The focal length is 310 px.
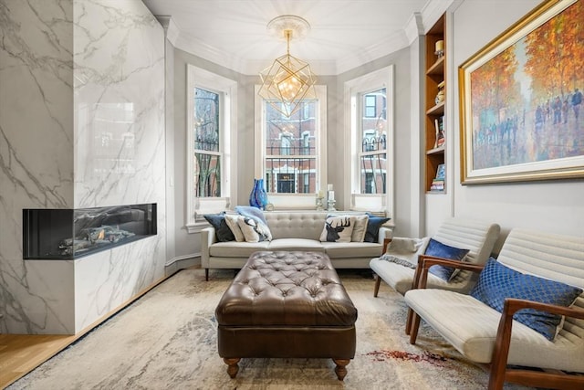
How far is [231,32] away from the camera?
396 centimetres

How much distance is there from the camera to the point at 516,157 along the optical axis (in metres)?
2.19

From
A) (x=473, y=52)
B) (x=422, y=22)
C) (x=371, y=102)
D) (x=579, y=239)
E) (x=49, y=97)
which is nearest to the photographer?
(x=579, y=239)

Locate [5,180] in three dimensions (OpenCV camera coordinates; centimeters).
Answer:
(-209, -11, 229)

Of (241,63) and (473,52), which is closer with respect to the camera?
(473,52)

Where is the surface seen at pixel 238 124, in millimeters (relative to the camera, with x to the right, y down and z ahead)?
(-813, -1071, 4781)

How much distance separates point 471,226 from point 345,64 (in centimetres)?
318

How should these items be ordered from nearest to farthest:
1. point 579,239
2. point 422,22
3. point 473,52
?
1. point 579,239
2. point 473,52
3. point 422,22

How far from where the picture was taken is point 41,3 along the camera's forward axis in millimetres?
2275

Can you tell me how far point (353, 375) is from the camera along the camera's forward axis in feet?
5.81

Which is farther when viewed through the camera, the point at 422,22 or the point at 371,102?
the point at 371,102

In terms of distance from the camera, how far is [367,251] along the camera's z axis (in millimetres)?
3643

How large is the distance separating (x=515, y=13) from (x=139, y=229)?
12.4ft

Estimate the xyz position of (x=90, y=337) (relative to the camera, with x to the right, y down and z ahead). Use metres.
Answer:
(-1.43, 1.01, 2.23)

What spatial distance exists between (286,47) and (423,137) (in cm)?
229

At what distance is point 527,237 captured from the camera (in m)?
1.92

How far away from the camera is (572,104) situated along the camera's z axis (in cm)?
174

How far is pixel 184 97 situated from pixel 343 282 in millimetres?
3112

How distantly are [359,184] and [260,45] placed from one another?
2.43 m

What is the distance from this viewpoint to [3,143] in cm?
229

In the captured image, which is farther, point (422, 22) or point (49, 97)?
point (422, 22)

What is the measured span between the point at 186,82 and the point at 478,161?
356 cm

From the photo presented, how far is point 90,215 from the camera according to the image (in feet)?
8.49
